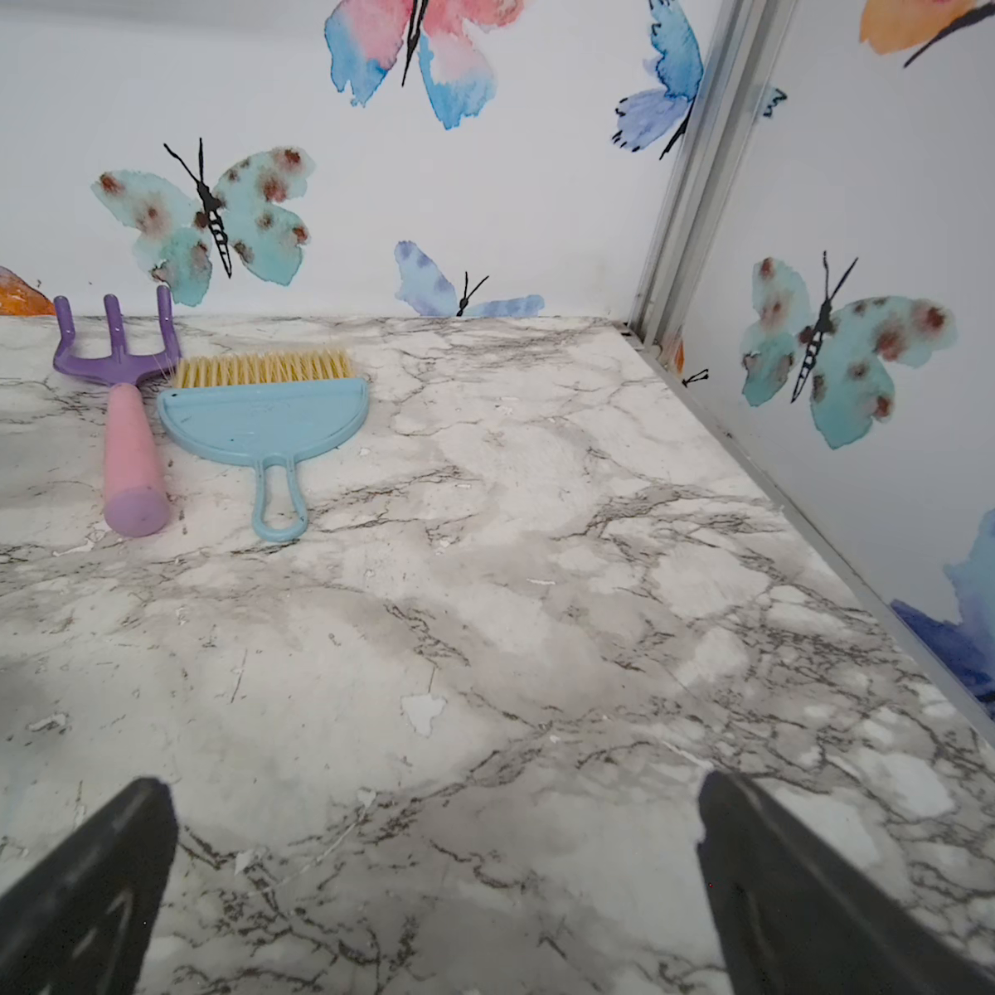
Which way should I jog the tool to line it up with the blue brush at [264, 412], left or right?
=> Left
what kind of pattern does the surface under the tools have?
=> a grey and white marble pattern
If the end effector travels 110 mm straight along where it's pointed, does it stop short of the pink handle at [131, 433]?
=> Yep
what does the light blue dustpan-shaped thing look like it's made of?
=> it looks like it's made of plastic.
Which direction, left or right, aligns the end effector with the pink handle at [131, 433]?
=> Left
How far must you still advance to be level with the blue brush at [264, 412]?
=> Roughly 247 mm
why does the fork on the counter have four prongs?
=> it actually has three prongs
